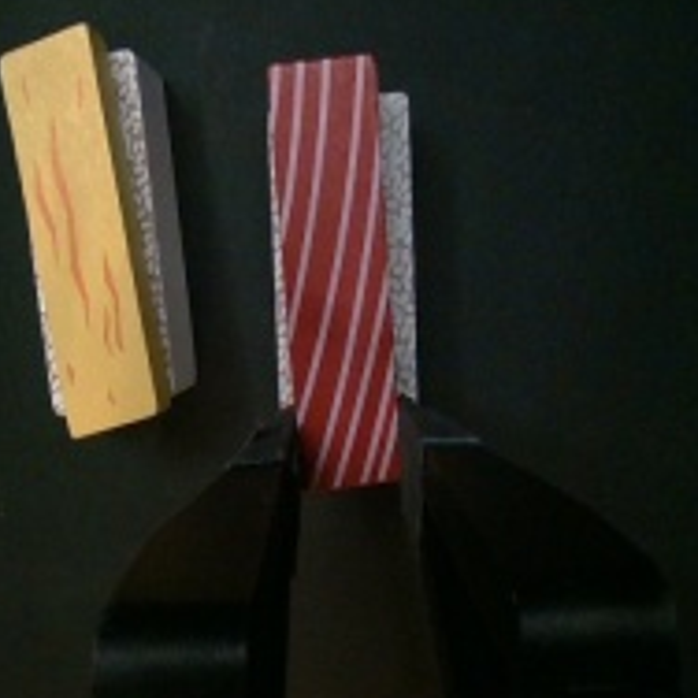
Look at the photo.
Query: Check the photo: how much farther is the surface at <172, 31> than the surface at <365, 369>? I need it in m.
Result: 0.035 meters
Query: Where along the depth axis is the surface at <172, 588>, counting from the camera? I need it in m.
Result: 0.076 meters
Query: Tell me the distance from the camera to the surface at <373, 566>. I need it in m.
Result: 0.170 meters
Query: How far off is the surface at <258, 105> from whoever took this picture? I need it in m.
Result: 0.167 meters
